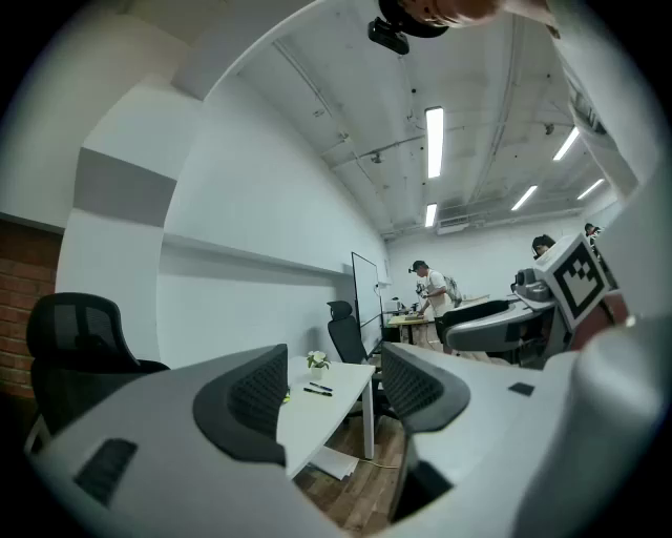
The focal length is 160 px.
> What's the range from the camera to the pens located at (318, 391), in meters?
about 0.61 m
> Checking: how far is point (403, 236) from my camera right now, in meters?
about 5.06 m
> what depth is point (209, 145) at
Report lengths in meters.
about 0.63 m
> I want to know how far point (287, 145) is from the camera. Report lengths in meters.
about 1.30 m
